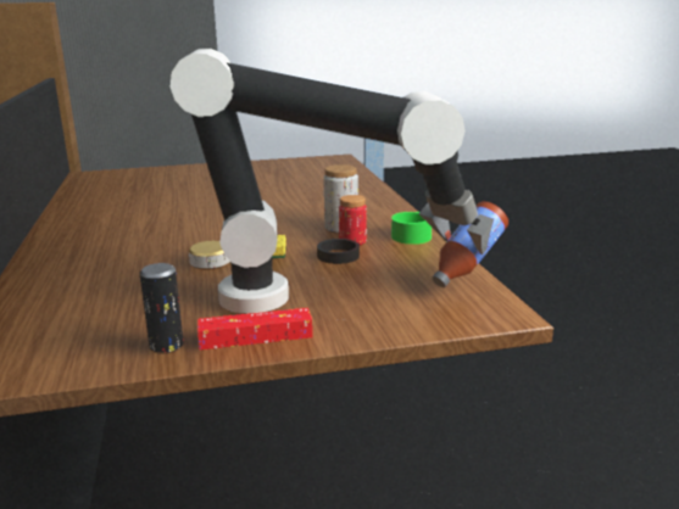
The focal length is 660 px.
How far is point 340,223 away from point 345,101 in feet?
1.573

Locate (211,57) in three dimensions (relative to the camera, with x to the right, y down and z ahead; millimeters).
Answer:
(-194, -299, 994)

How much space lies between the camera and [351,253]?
1.360 m

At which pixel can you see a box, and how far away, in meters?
(254,328), 1.034 meters

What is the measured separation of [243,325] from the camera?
1.031 metres

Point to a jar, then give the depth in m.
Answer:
[335,189], 1.495 m

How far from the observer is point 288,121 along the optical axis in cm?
103.5

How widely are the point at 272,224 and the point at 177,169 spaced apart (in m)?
1.160

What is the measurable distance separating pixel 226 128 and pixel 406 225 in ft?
1.751

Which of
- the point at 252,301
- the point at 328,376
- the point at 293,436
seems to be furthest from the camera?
the point at 328,376

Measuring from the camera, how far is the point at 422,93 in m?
1.027

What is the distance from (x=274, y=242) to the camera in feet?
3.644

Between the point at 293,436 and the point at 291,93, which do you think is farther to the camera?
the point at 293,436

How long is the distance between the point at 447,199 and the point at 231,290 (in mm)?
408

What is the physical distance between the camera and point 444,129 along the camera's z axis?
967 millimetres

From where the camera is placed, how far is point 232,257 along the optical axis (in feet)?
3.648

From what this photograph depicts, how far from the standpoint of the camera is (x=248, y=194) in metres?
1.096

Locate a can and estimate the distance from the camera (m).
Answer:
(161, 307), 0.988 m

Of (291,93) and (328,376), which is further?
(328,376)

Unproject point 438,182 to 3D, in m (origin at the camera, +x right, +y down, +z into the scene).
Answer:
(0.160, -0.117, 1.059)
